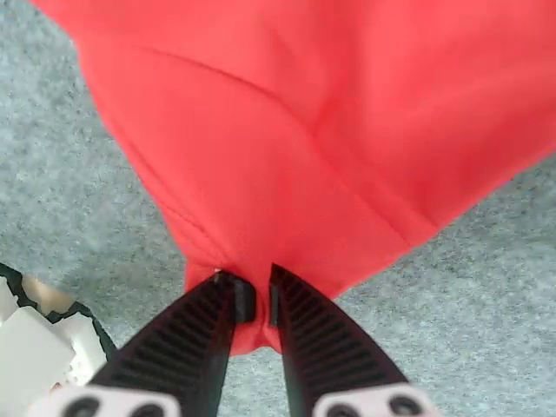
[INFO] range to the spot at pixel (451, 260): 7.5 inches
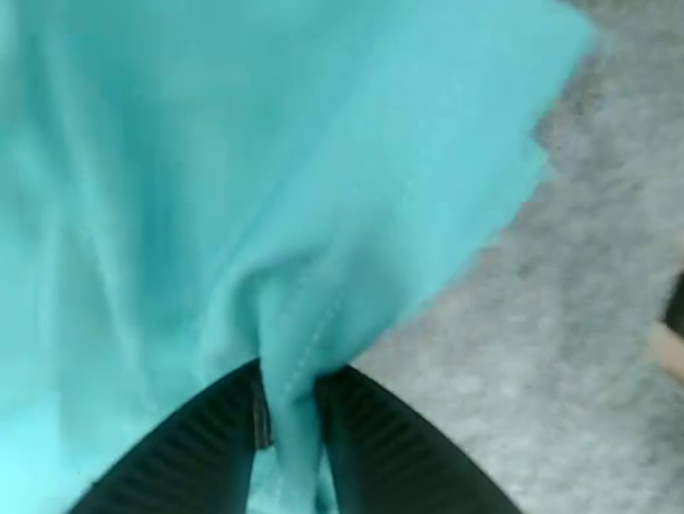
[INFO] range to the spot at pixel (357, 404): 4.4 inches
